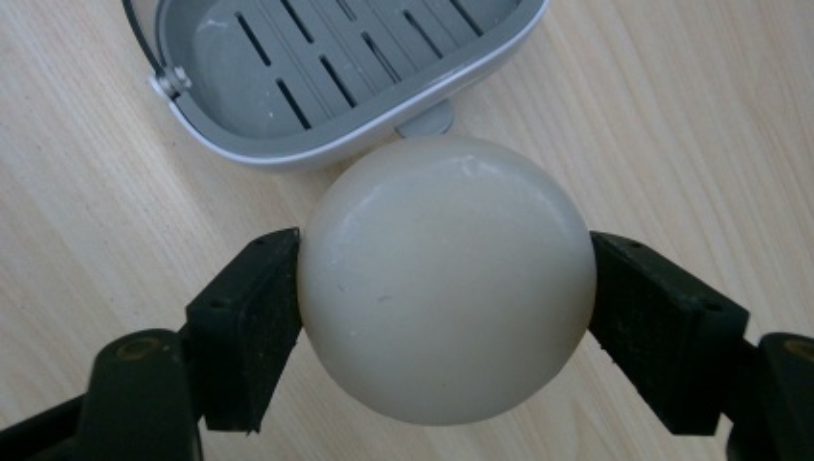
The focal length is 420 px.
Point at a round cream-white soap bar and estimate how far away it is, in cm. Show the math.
Location: (448, 277)
Opposite edges: (298, 280), (594, 280)
Apparent span = 594 - 298 = 296 px
True span ≈ 5.9 cm
Distance = focal length × true span / apparent span = 420 × 5.9 / 296 = 8.4 cm
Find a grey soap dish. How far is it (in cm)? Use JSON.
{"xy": [292, 79], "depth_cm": 14.7}
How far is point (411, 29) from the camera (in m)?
0.153
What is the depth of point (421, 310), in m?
0.077
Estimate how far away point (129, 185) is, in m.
0.166
